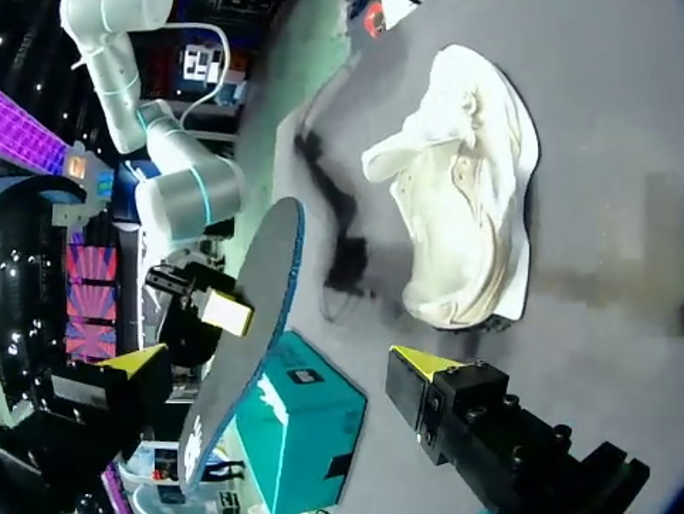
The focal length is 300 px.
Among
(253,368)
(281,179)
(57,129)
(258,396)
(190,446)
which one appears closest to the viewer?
(253,368)

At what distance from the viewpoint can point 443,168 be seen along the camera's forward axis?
239mm

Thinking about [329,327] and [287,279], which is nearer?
[287,279]

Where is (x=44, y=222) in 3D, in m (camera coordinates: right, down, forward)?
(-6.449, -0.695, 4.128)

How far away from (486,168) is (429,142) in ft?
0.220

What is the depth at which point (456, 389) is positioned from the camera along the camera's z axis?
7.1 cm

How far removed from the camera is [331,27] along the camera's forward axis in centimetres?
215.6

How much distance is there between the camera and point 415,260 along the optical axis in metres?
0.279

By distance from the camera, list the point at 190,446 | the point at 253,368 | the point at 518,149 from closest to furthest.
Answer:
the point at 253,368 < the point at 190,446 < the point at 518,149

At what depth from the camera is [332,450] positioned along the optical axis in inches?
17.55

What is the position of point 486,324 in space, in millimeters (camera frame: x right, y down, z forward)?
(158, 73, 294)

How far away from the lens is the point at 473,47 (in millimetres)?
279

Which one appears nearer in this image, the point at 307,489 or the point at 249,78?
the point at 307,489

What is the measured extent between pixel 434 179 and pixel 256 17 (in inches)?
222.43

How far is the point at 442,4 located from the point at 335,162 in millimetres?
379

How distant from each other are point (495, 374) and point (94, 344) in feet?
26.260

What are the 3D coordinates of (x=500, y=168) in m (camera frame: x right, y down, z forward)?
(0.138, -0.072, 0.224)

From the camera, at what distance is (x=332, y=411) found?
0.434m

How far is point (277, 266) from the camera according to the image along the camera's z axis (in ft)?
0.642

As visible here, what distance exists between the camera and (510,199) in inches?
8.78

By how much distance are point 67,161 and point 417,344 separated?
7.412m

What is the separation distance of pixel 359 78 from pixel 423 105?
0.325 metres

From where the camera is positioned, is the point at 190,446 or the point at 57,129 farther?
the point at 57,129
